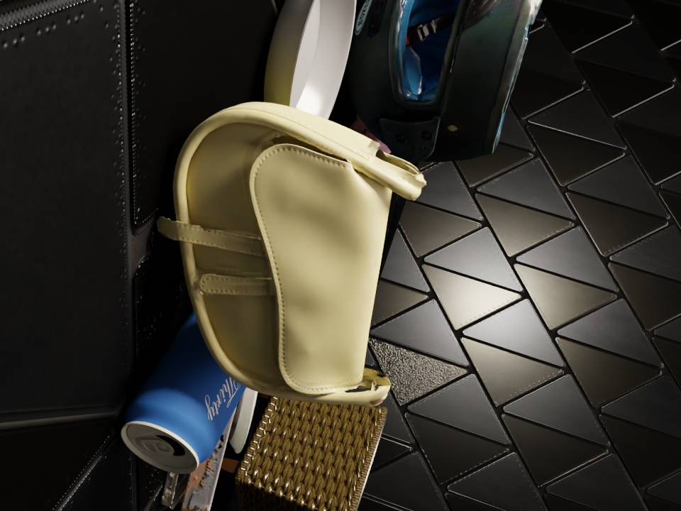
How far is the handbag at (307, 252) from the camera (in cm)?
51.2
